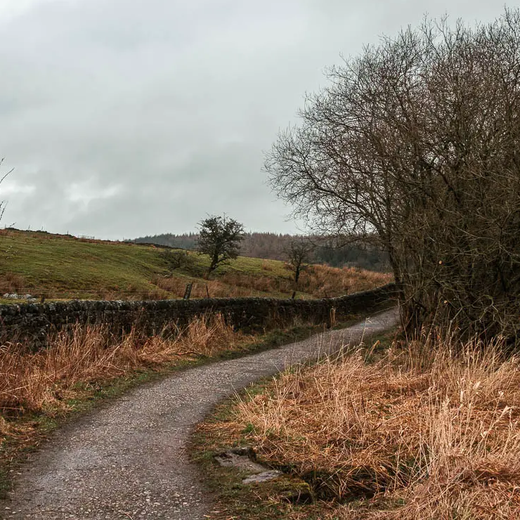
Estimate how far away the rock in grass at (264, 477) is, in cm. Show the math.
Edges: (242, 483), (280, 471)
Actual size ≈ 36.1 cm
Apparent size = sqrt((280 - 242)^2 + (483 - 471)^2) = 40 px
Focal length ≈ 550 px
Depth = focal length * actual size / apparent size = 550 * 36.1 / 40 = 496.4 cm
